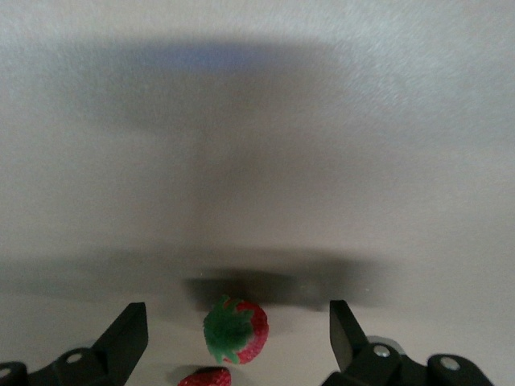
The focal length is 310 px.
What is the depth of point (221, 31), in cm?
11.9
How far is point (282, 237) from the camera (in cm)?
14.9
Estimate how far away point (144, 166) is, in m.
0.141
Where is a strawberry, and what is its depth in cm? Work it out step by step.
Pixel: (235, 325)
Endpoints: (203, 328), (268, 331)
Apparent size = sqrt((268 - 203)^2 + (331 - 328)^2) = 65 px
Actual size ≈ 3.1 cm
Distance from the camera = focal length * actual size / apparent size = 310 * 3.1 / 65 = 14.8 cm
